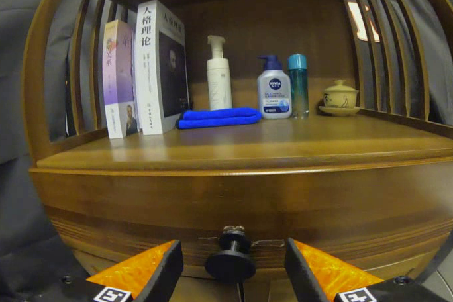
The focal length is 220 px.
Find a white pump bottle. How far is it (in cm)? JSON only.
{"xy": [218, 74], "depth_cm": 37.4}
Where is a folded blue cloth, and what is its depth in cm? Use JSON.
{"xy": [218, 117], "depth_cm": 34.4}
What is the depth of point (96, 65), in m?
0.297
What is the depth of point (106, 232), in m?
0.195
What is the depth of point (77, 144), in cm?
27.8
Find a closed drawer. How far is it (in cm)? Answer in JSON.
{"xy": [340, 213], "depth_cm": 16.0}
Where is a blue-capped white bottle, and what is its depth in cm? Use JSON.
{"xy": [273, 89], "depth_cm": 37.3}
